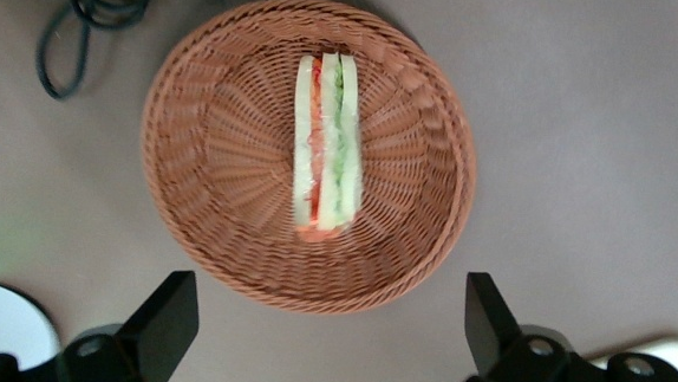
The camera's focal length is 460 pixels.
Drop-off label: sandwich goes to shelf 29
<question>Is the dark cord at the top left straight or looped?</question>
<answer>The dark cord is looped.</answer>
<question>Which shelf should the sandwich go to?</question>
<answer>The sandwich should go to shelf 29.</answer>
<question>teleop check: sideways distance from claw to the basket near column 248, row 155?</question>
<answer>Looks like 10.2 centimeters left.</answer>
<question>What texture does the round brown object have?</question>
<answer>It has a woven, wicker-like texture.</answer>
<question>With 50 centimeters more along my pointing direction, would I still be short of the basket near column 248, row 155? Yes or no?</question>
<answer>No.</answer>
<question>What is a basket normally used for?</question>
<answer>A basket is normally used for holding or carrying things.</answer>
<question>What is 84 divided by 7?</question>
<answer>It's 12</answer>
